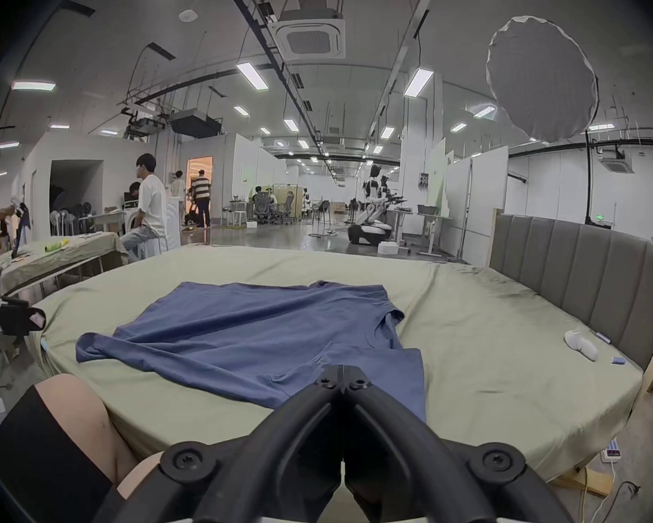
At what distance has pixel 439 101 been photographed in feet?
16.623

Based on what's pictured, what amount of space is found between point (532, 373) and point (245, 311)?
2.082 feet

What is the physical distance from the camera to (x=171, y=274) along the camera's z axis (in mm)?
755

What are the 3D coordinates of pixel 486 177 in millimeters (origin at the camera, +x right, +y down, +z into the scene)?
(2229, -1242, 2530)

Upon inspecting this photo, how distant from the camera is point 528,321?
1.606 ft

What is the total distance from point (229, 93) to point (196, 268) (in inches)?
358.17

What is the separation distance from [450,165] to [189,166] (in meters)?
8.174

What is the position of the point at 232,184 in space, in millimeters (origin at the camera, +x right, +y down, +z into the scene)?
(-3086, -2543, 6799)

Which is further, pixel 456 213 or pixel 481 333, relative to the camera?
pixel 456 213

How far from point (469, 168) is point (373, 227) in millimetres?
2082

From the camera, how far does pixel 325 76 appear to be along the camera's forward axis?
19.293 ft

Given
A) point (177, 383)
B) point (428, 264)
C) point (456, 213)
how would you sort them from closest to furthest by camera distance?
point (177, 383)
point (428, 264)
point (456, 213)

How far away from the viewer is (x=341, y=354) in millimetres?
367

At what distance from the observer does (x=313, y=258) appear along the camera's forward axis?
3.617 feet

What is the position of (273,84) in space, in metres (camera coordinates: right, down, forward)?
(-1.898, -6.033, 6.081)

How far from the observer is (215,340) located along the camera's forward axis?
38.4 cm

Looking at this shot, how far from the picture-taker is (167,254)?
3.558 ft

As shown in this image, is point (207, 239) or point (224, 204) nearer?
point (207, 239)

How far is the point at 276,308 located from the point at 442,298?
519 millimetres

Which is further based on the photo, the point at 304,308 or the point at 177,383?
the point at 304,308

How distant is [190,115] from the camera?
193.41 inches

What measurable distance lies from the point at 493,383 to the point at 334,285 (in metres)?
0.496

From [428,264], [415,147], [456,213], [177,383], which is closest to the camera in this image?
[177,383]
